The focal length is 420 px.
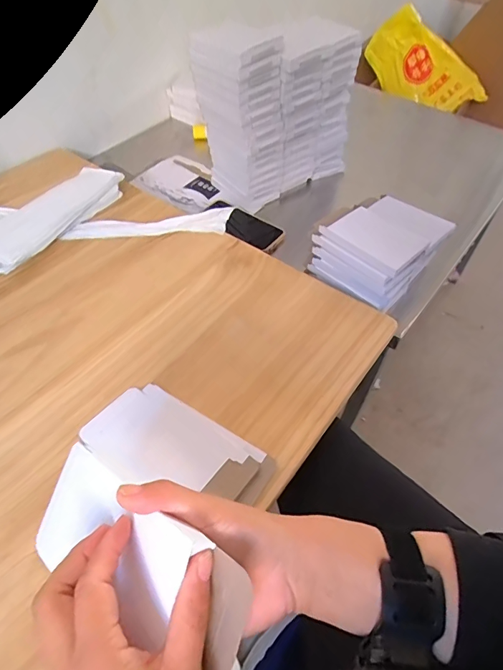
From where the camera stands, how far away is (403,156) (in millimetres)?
1019

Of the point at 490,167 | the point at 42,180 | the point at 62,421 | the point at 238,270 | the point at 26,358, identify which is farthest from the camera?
the point at 490,167

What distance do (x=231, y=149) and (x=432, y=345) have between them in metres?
0.813

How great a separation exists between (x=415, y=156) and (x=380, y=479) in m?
0.829

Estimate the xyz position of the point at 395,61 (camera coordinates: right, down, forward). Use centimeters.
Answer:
(49.6, -94.3, 143.7)

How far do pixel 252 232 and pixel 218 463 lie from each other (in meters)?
0.631

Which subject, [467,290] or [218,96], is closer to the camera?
[218,96]

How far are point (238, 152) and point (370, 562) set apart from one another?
2.300 feet

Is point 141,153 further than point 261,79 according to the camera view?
Yes

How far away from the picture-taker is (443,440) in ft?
3.376

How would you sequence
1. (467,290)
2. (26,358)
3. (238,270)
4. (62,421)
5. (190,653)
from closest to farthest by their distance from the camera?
(190,653) → (62,421) → (26,358) → (238,270) → (467,290)

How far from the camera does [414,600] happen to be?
23.5cm

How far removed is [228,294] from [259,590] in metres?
0.436

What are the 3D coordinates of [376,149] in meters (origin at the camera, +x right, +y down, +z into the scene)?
(0.318, -0.470, 1.058)

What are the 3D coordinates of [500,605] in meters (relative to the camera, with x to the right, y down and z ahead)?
(0.144, 0.157, 0.241)

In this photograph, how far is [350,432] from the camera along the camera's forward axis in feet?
1.816

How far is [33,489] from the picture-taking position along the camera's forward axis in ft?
1.434

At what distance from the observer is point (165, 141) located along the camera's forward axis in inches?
41.84

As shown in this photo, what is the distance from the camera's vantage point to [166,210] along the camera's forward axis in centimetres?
78.8

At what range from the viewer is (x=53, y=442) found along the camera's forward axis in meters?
0.473

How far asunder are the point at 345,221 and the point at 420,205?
1.693ft

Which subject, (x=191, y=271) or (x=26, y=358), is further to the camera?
(x=191, y=271)

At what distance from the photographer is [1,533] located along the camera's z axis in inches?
16.05
